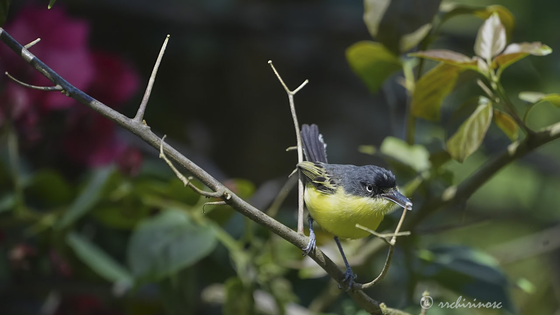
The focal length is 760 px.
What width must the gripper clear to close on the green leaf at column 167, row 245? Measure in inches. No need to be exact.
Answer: 2
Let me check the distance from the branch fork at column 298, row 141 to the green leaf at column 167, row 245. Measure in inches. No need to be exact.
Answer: 7
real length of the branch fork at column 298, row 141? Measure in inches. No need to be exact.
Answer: 4
